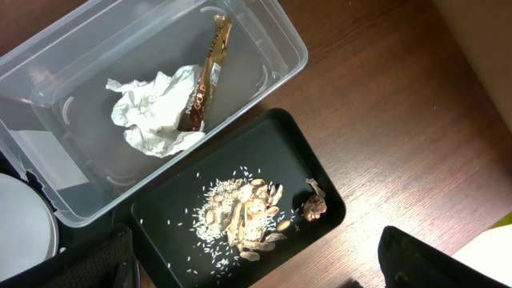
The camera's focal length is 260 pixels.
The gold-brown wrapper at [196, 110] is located 26 cm from the end effector's fingertips.
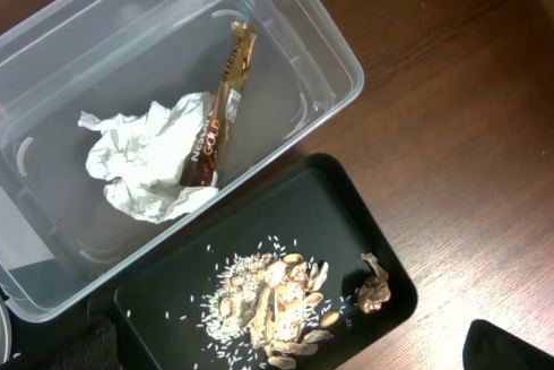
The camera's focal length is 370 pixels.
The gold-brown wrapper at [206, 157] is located 26 cm from the end effector's fingertips.
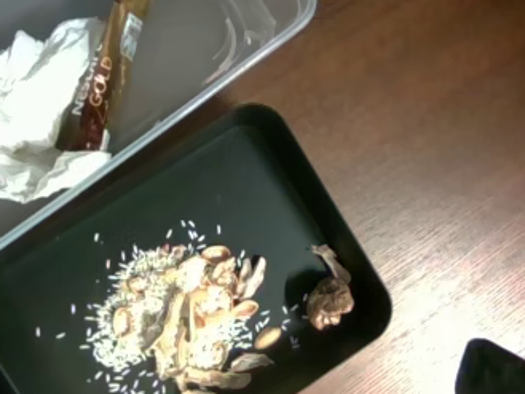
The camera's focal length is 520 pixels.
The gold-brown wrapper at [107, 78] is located 27 cm from the end effector's fingertips.
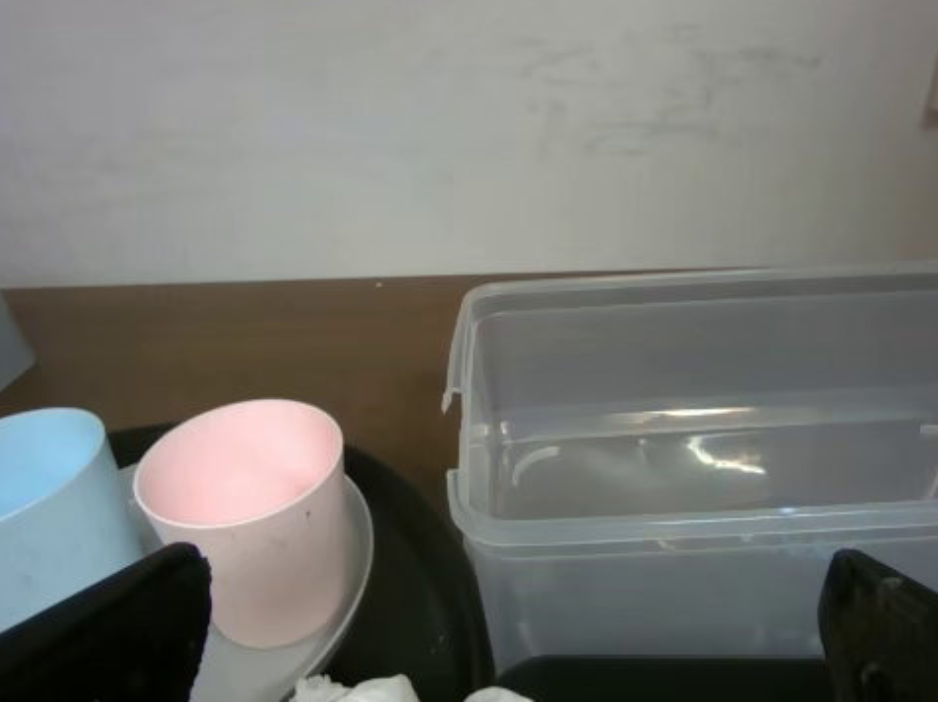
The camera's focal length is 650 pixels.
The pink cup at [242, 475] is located 23 cm from the end effector's fingertips.
